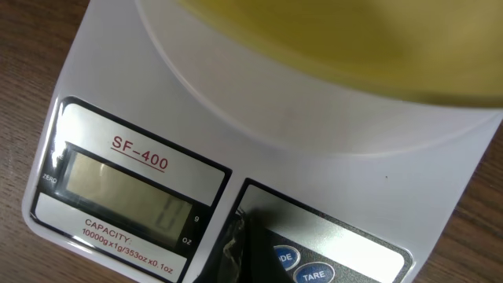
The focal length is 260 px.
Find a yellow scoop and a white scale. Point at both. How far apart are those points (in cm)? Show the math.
Yellow scoop: at (390, 59), depth ≈ 7.5 cm
White scale: at (171, 148), depth ≈ 9.4 cm
Difference in the image plane ≈ 7.5 cm
Depth difference = 9.4 - 7.5 = 1.9 cm
Total distance = sqrt(difference in the image plane^2 + depth difference^2) = sqrt(7.5^2 + 1.9^2) = 7.7 cm
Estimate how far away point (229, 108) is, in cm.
8.0
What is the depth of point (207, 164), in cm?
9.4
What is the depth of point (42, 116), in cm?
11.8
